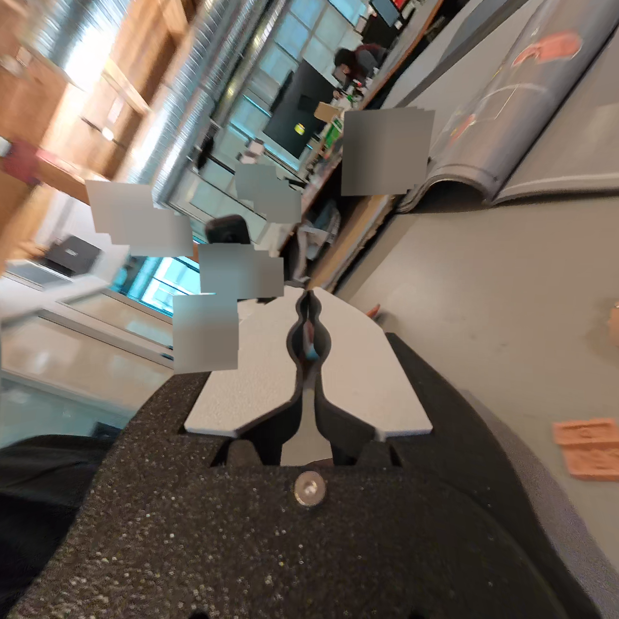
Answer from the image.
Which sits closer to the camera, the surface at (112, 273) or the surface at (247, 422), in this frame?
the surface at (247, 422)
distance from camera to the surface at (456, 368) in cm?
roughly 14.1 centimetres
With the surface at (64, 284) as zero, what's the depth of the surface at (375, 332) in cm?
roughly -315.3 centimetres
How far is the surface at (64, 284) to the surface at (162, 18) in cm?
roughly 389.4 centimetres
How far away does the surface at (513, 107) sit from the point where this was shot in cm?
roughly 15.4 centimetres
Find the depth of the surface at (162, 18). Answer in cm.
roughly 361.3 centimetres
